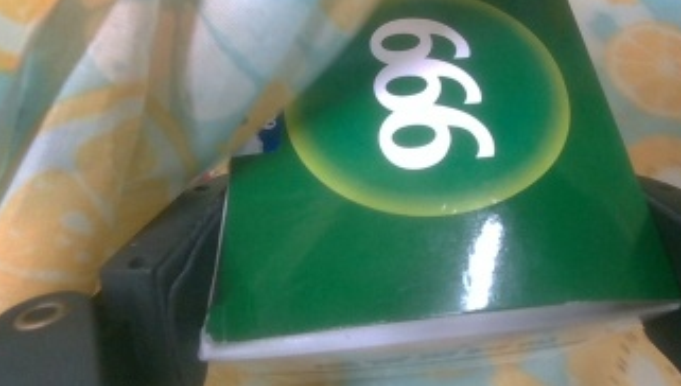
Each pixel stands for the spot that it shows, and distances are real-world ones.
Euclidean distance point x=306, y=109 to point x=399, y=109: 0.6 inches
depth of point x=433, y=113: 2.9 inches
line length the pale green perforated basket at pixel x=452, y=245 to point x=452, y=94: can't see any pale green perforated basket
